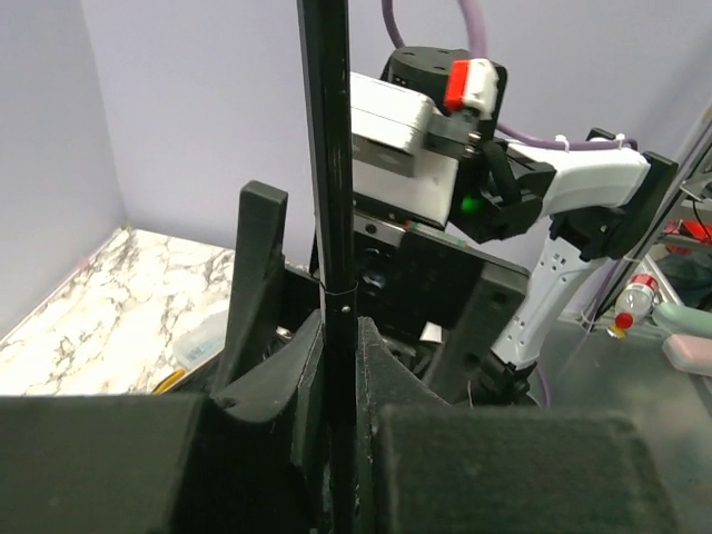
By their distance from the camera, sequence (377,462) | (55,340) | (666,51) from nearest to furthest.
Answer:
(377,462) < (666,51) < (55,340)

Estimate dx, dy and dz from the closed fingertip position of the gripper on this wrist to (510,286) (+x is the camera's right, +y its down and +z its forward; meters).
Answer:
(0.072, -0.013, 0.039)

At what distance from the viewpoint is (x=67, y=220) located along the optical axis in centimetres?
79.1

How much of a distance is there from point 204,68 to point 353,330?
2.593 ft

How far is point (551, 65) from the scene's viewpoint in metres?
0.669

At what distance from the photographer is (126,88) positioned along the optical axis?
2.617 feet

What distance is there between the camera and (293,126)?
31.45 inches

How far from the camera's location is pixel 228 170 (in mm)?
874

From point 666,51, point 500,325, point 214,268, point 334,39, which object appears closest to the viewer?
point 334,39

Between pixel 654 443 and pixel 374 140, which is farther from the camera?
pixel 654 443

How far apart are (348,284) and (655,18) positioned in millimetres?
759

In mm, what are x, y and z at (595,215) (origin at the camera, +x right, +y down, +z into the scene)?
(263, -63, 480)

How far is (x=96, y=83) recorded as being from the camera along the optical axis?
78.5cm

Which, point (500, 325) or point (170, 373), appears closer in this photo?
point (500, 325)

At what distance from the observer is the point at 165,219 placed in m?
0.970

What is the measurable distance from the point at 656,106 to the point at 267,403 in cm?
83.5

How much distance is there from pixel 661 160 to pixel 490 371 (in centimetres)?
34.8

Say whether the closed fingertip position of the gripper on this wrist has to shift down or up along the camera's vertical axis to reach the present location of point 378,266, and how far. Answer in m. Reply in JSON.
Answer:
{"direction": "up", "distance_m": 0.022}

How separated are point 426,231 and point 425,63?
0.321 feet

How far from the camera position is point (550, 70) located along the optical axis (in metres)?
0.674

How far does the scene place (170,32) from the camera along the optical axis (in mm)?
729

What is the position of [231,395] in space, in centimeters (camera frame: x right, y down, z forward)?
(-2.3, 2.2, 7.9)

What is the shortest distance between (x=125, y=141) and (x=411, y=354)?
85.2 centimetres

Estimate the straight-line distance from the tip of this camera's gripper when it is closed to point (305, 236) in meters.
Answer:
0.802

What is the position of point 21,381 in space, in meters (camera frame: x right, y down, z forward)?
(-0.500, 0.161, 0.639)

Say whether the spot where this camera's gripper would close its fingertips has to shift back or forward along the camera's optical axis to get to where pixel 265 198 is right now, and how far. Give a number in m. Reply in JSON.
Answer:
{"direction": "forward", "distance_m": 0.052}

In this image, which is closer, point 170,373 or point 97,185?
point 170,373
